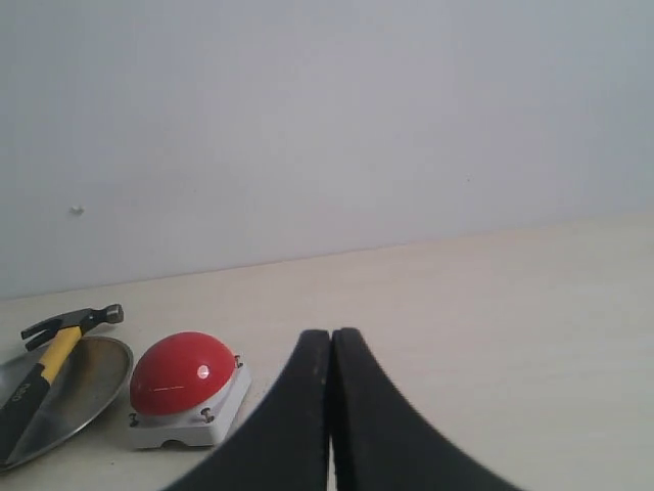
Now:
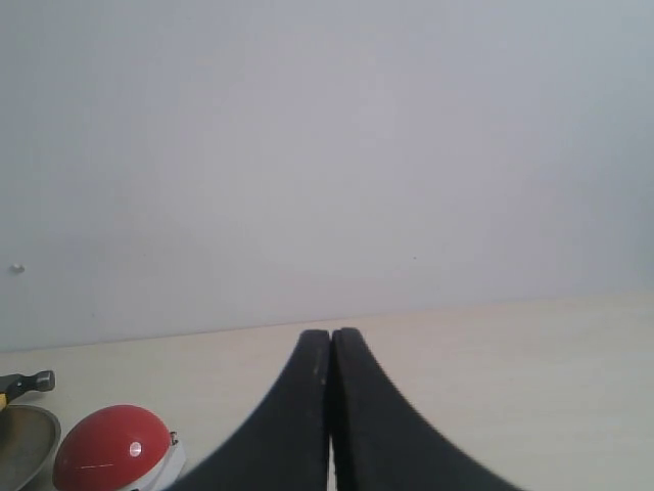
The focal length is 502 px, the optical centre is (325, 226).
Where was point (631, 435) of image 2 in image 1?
out of view
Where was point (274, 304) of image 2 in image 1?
[324, 232]
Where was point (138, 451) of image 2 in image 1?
[206, 374]
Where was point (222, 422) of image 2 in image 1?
[282, 346]
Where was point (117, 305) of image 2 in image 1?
[173, 240]
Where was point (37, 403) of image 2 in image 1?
[109, 334]
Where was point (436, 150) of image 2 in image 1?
[490, 58]
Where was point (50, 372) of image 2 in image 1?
[118, 306]
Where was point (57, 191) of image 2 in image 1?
[104, 131]
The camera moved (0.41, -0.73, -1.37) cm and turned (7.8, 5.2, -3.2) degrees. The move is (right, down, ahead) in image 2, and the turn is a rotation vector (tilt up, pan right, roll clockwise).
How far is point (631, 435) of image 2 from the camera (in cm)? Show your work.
Same point in image 1: out of view, so can't triangulate
Depth ≈ 44.1 cm
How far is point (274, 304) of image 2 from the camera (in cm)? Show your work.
Same point in image 1: (324, 232)
Lens distortion: small
Corrected for the turn = (324, 232) rotated by (-7.8, -5.2, 3.2) degrees = (276, 300)
Parallax in y = 300 - 304 = -4 px, too small to triangulate
Depth ≈ 71.9 cm
